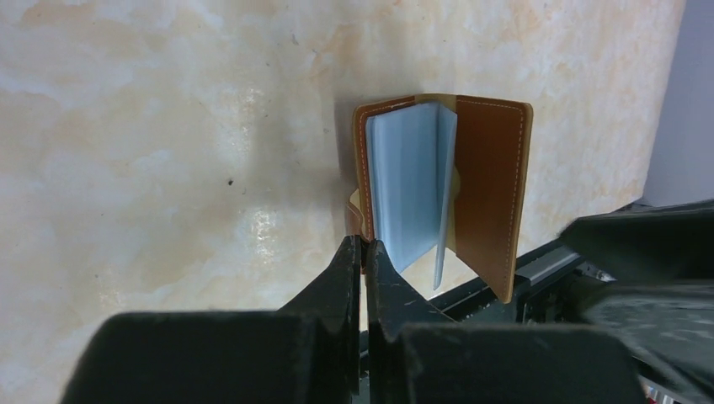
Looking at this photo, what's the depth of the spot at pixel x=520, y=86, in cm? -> 29.2 centimeters
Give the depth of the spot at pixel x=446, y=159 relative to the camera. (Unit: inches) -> 8.1 inches
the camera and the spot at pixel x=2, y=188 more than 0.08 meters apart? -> Yes
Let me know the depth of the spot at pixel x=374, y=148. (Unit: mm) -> 182 millimeters
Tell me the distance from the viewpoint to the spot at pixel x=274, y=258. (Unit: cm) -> 19.0 centimeters
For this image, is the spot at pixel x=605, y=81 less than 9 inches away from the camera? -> No
